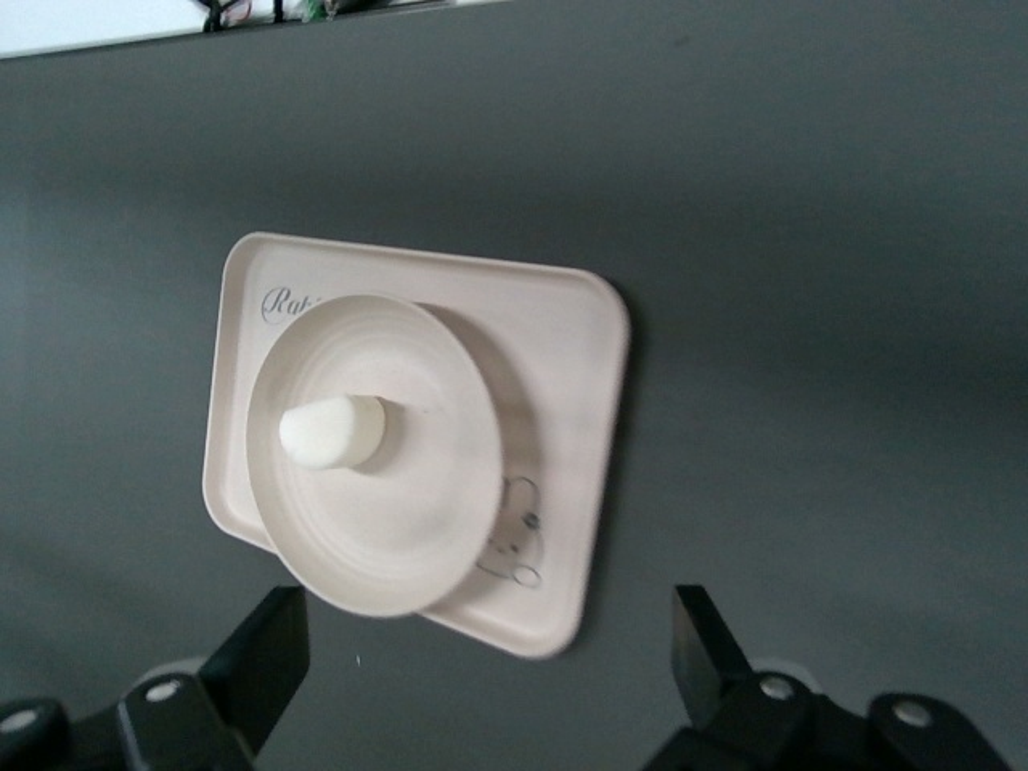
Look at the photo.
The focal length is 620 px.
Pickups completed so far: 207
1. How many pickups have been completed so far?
207 pickups
2. The bun at pixel (x=333, y=436), length end to end in centimeters?
6.4cm
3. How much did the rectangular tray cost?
I can't tell the tray's price from a photo.
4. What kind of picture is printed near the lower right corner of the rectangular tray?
It is a simple line drawing of a cartoon animal's face.
5. How far is the plate at pixel (x=410, y=500) from where the picture was taken in centimeters?
39.8cm
6. How wide does the bun at pixel (x=333, y=436) measure in centimeters?
4.2cm
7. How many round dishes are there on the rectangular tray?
There is one round dish on the tray.
